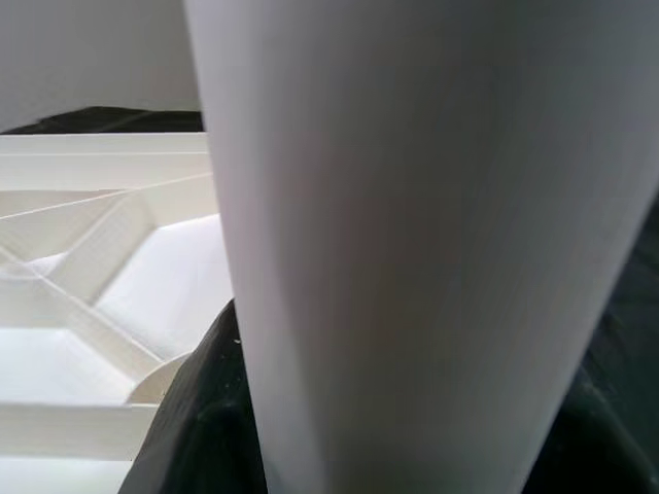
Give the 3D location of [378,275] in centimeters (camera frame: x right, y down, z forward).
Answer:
(0.6, 0.4, 5.2)

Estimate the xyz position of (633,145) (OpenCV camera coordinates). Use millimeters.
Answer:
(34, -11, 46)

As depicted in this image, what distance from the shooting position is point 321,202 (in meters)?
0.05

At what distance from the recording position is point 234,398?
0.201ft

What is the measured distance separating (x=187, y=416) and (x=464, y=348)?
0.130ft

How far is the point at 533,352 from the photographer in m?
0.06

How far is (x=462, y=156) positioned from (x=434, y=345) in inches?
0.98

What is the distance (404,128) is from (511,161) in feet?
0.04

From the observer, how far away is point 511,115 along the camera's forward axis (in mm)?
43

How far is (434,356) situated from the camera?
5.6 cm

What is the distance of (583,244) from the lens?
0.166 ft

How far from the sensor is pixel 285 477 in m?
0.07

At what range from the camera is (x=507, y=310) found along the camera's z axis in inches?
2.07

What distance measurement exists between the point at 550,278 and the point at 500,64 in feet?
0.09

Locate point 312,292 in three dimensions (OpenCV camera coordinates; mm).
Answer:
(-2, 7, 55)

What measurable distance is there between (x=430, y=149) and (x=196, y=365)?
4.9 cm

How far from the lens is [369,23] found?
0.04 meters

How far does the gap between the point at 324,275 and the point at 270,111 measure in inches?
0.83
